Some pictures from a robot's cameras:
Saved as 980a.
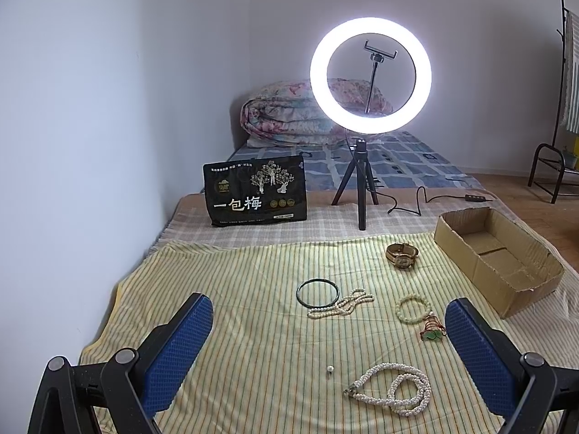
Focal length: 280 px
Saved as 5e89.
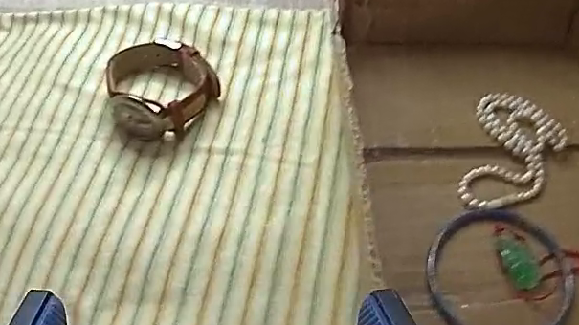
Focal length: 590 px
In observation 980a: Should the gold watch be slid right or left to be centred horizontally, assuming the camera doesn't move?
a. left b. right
a.
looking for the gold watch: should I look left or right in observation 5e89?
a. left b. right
a.
